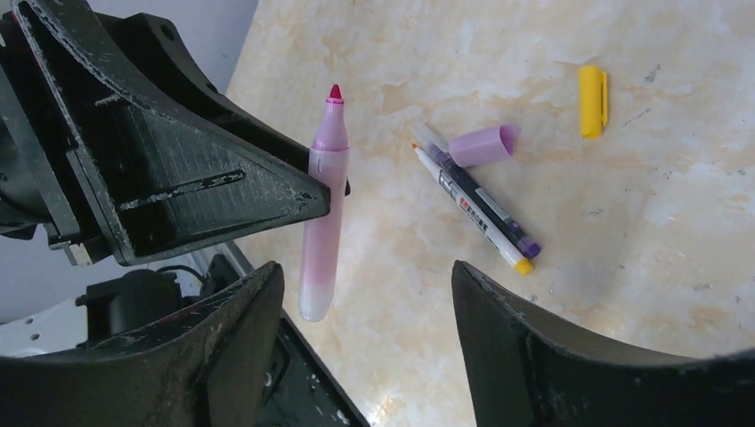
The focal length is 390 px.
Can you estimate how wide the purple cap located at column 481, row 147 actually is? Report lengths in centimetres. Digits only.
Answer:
2.2
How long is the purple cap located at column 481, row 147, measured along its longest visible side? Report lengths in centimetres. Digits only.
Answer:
4.6
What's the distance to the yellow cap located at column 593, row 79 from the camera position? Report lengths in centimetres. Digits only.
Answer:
22.3
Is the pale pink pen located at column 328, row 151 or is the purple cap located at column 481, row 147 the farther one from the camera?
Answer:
purple cap
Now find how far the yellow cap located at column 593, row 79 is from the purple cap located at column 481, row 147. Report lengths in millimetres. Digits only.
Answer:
74
